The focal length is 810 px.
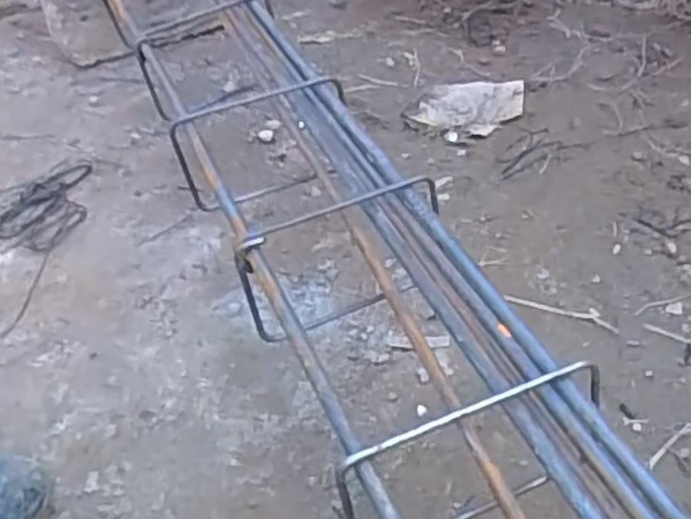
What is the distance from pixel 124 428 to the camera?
715 mm

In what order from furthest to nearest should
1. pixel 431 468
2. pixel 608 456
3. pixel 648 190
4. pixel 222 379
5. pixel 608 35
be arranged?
pixel 608 35, pixel 648 190, pixel 222 379, pixel 431 468, pixel 608 456

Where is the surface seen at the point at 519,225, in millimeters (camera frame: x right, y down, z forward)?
(190, -37, 870)

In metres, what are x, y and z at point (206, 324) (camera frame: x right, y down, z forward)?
(-0.131, 0.062, 0.800)

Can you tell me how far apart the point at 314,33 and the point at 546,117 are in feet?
1.429

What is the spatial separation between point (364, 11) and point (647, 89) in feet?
1.728

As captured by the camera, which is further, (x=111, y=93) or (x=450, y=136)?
(x=111, y=93)

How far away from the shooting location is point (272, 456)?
0.663 m

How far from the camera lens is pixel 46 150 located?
1.118 metres

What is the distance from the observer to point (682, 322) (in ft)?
2.366

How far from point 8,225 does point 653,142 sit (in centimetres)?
76.6

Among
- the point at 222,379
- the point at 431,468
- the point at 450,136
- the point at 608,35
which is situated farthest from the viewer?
the point at 608,35

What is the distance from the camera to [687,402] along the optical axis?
64.8 centimetres

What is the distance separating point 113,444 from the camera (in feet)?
2.315

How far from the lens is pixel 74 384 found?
76.8 cm

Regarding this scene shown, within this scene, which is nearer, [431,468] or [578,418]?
[578,418]

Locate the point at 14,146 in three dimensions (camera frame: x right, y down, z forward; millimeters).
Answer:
(-438, -151, 1145)

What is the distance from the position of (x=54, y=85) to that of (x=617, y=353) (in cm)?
95.3

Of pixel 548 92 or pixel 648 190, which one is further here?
pixel 548 92

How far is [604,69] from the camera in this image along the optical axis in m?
1.108

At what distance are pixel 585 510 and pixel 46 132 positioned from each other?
987 mm

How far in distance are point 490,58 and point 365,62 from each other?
186mm

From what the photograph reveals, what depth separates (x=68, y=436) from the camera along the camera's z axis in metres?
0.721
